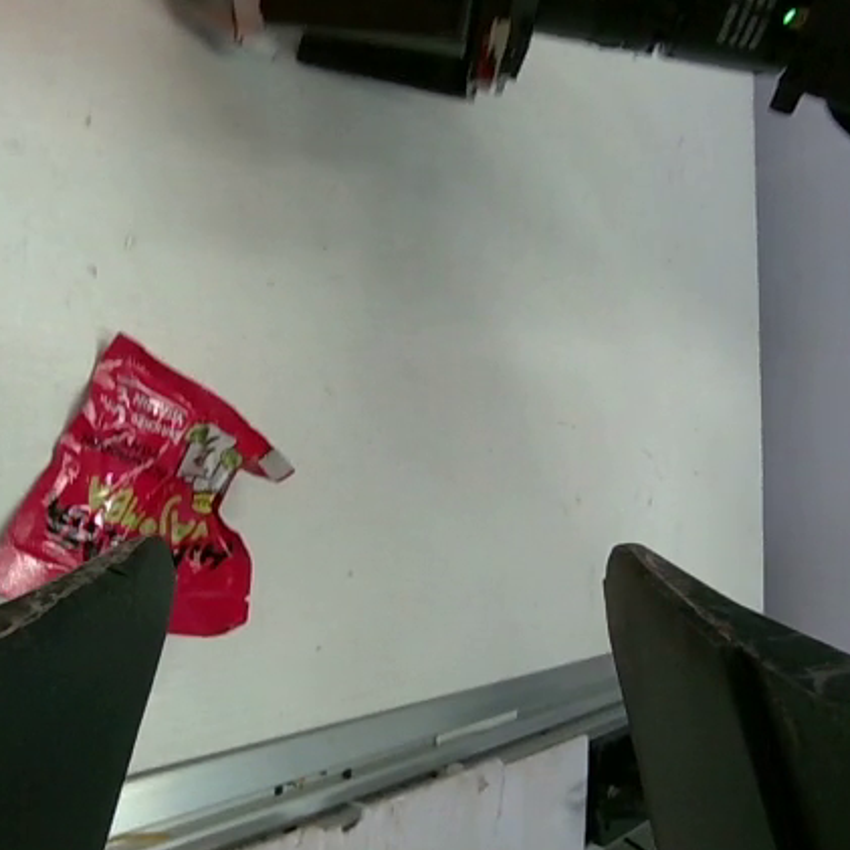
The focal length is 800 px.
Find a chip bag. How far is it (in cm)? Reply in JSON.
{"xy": [148, 461], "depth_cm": 29.6}
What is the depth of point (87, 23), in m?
0.29
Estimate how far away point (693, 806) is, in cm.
10.2
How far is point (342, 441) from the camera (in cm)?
37.9
